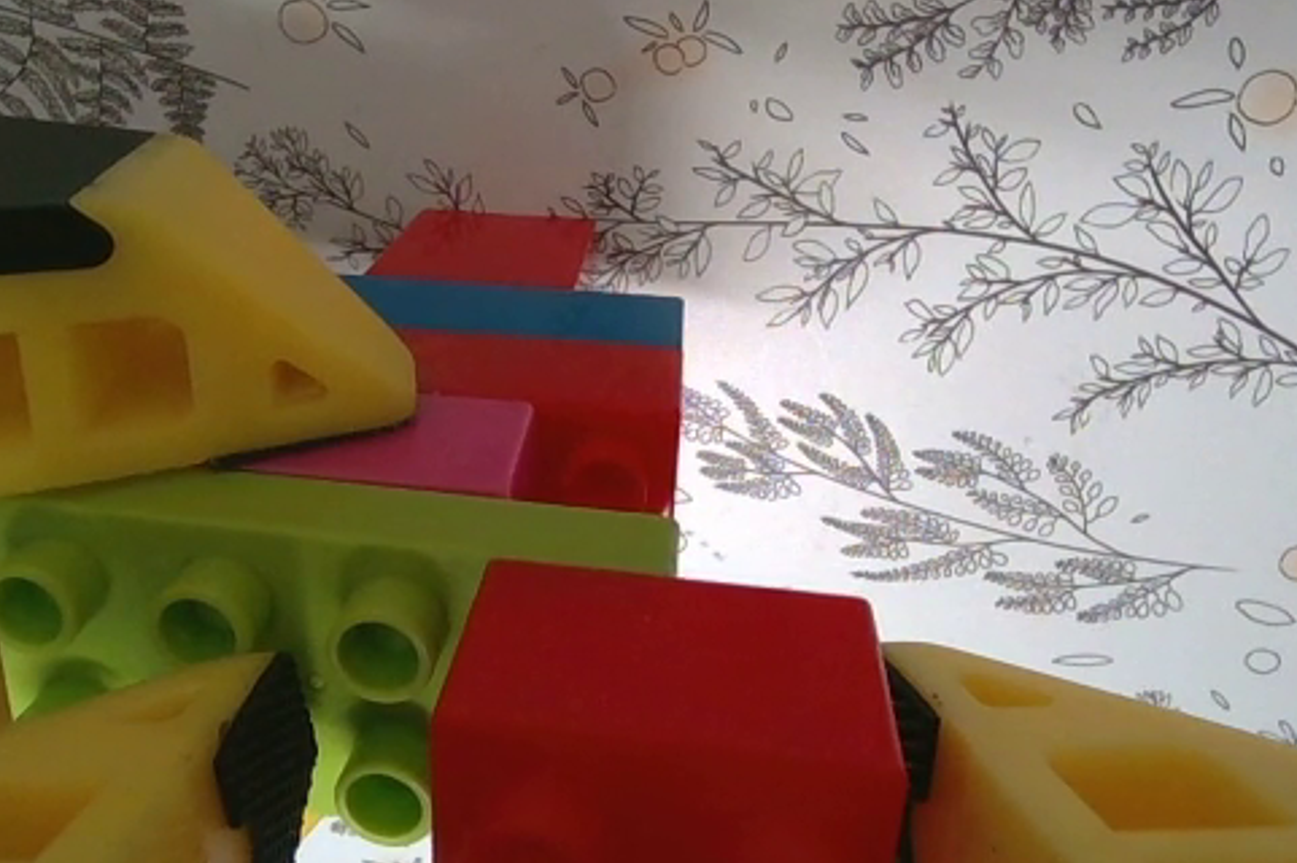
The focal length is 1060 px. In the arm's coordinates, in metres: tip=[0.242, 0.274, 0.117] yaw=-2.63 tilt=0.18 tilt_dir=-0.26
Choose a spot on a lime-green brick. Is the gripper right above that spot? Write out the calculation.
Lime-green brick: pixel (233, 567)
Going straight down, the gripper lands at: (576, 697)
Gap right in the picture: about -0.031 m
Gap up in the picture: about 0.012 m
Picture right, in the arm's axes = (cos(yaw), sin(yaw)) = (cos(-2.63), sin(-2.63)) = (-0.872, -0.490)
Picture up, in the arm's axes = (-sin(yaw), cos(yaw)) = (0.490, -0.872)
Move = gap right * picture right + gap up * picture up = -0.031 * (-0.872, -0.490) + 0.012 * (0.490, -0.872) = (0.033, 0.005) m
Goal = tip + move = (0.242, 0.274) + (0.033, 0.005) = (0.275, 0.279) m
Length of the move = sqrt(0.033^2 + 0.005^2) = 0.033 m
Lined up (within 0.02 m)? 0.033 >= 0.02, so no
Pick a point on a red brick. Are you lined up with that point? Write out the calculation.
Red brick: pixel (664, 729)
Going straight down, the gripper lands at: (576, 697)
Gap right in the picture: about 0.008 m
Gap up in the picture: about 0.012 m (as if seen from straight overhead; perspective puts the point's pixel below the landing spot)
Picture right, in the arm's axes = (cos(yaw), sin(yaw)) = (cos(-2.63), sin(-2.63)) = (-0.872, -0.490)
Picture up, in the arm's axes = (-sin(yaw), cos(yaw)) = (0.490, -0.872)
Move = gap right * picture right + gap up * picture up = 0.008 * (-0.872, -0.490) + 0.012 * (0.490, -0.872) = (-0.001, -0.014) m
Goal = tip + move = (0.242, 0.274) + (-0.001, -0.014) = (0.241, 0.260) m
Length of the move = sqrt((-0.001)^2 + (-0.014)^2) = 0.014 m
Lined up (within 0.02 m)? 0.014 < 0.02, so yes
